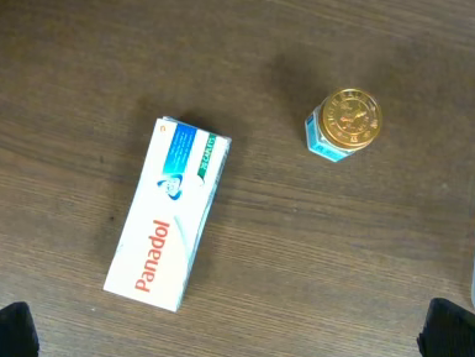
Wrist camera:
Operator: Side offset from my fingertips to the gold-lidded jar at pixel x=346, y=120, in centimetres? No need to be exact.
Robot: 7 right
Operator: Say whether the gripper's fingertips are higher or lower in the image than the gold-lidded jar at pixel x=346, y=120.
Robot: lower
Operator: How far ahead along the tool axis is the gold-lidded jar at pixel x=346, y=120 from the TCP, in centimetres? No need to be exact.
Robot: 18
